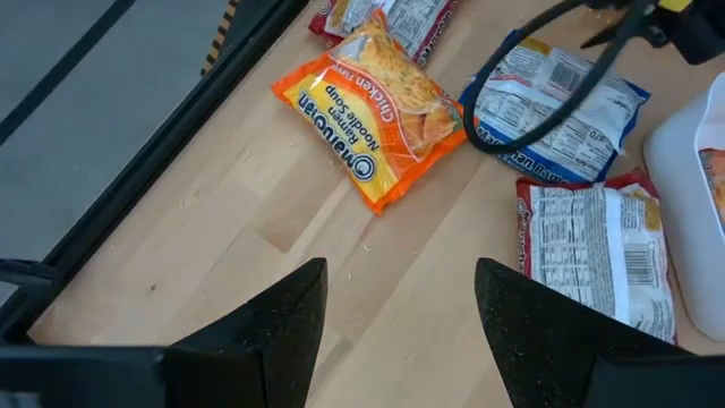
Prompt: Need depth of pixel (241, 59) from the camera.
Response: It's 0.361 m away.

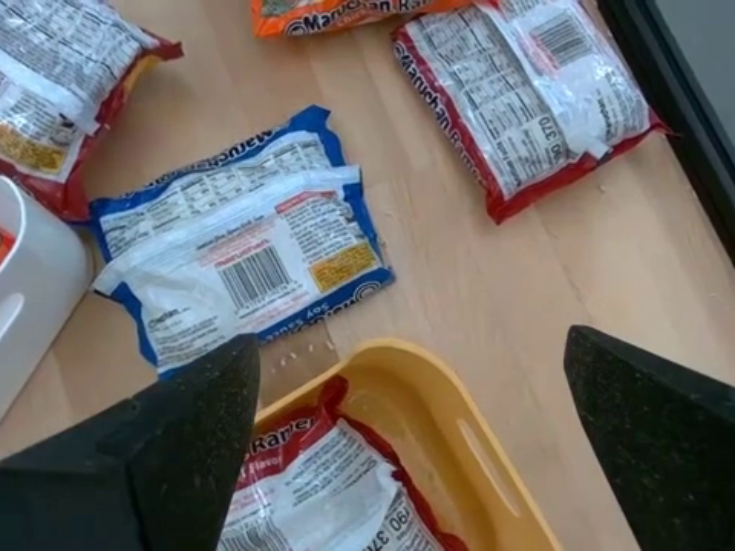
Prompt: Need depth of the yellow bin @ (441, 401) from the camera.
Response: It's 0.226 m away.

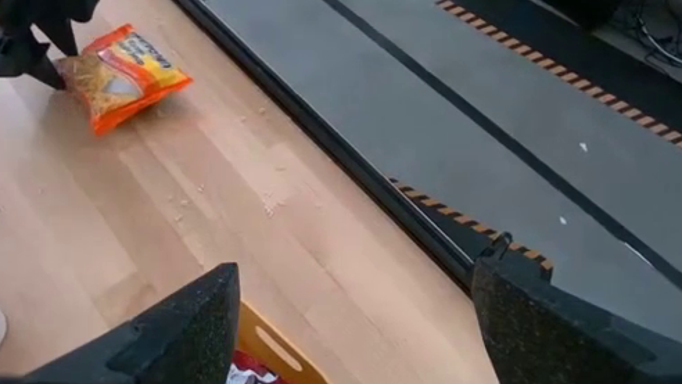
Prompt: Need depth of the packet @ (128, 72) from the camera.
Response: It's 0.477 m away.

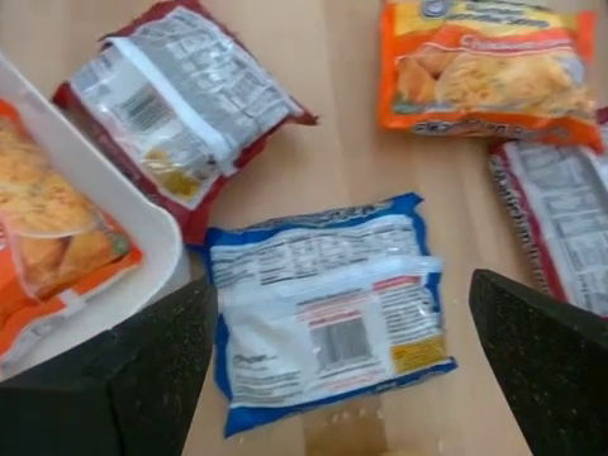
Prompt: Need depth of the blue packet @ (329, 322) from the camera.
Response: It's 0.222 m away.

